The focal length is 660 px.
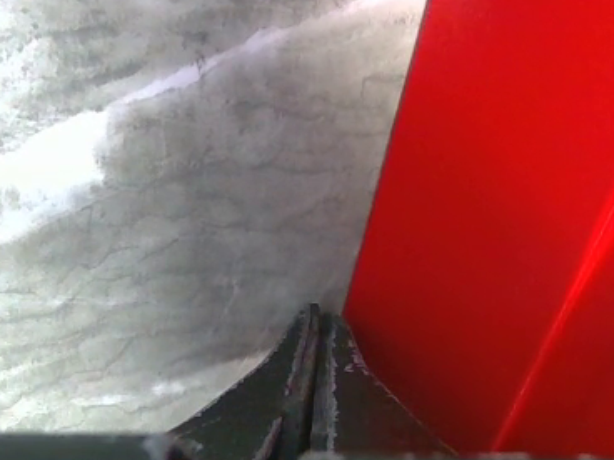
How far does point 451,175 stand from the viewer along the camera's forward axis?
113 mm

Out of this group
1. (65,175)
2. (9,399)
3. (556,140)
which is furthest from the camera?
(9,399)

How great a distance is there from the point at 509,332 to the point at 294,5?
0.064 m

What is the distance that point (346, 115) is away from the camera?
0.124m

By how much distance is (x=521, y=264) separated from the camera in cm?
10.0

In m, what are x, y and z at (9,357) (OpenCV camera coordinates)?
(-0.057, 0.025, 0.128)

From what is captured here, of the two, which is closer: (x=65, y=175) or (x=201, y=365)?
(x=65, y=175)

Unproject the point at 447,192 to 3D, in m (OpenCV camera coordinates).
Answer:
(0.025, -0.007, 0.115)

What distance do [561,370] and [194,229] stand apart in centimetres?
7.0

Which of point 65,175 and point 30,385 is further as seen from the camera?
point 30,385

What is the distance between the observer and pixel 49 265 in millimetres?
120

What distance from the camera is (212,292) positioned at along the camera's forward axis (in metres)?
0.137

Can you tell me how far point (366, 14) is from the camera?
11.4cm

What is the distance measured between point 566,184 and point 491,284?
0.077 ft

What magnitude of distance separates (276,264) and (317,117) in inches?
1.32

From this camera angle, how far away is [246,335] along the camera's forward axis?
0.482ft

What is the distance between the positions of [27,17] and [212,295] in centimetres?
6.4

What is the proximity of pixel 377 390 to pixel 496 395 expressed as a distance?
2.5cm

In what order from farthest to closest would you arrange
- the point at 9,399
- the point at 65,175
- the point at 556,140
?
the point at 9,399, the point at 65,175, the point at 556,140

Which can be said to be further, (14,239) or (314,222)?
(314,222)

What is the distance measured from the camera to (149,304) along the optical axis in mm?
133

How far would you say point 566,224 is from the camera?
90 millimetres

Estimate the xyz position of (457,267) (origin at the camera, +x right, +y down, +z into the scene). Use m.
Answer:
(0.027, 0.007, 0.114)
